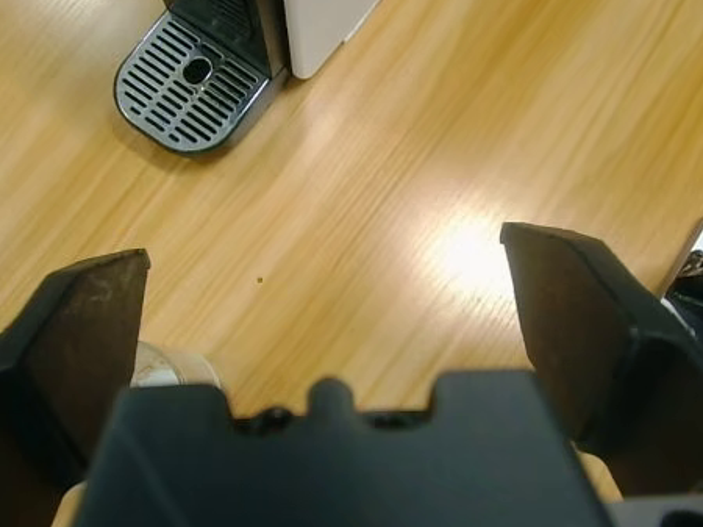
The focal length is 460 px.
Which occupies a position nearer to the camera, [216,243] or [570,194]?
[216,243]

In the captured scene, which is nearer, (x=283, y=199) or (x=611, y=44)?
(x=283, y=199)

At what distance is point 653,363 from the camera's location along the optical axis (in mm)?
76

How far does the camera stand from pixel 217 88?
0.970ft

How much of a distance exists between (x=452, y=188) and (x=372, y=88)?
0.09 meters

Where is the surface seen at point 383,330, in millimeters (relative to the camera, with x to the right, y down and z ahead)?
(21, 44, 302)

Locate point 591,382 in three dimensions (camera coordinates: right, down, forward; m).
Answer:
(0.044, 0.022, 0.086)

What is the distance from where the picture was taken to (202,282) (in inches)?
11.77

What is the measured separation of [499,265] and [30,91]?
1.119 ft

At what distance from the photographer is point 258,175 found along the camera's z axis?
314mm

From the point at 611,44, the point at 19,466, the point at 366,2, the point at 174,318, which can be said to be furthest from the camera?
the point at 611,44

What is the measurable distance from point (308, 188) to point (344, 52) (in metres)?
0.10

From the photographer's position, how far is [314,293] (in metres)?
0.30

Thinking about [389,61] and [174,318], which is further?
[389,61]

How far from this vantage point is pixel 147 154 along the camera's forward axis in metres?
0.31

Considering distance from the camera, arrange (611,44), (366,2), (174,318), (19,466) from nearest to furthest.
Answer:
(19,466), (174,318), (366,2), (611,44)

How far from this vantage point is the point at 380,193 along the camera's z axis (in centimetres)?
31.7

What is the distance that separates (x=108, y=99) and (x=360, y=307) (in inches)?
8.81

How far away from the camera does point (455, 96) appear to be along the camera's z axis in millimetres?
333

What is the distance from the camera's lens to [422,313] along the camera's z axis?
0.31m

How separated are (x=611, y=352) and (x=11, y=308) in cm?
33.5

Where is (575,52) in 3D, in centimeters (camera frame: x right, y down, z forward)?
(15.8, -14.9, 34.4)

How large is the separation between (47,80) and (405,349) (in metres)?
0.31
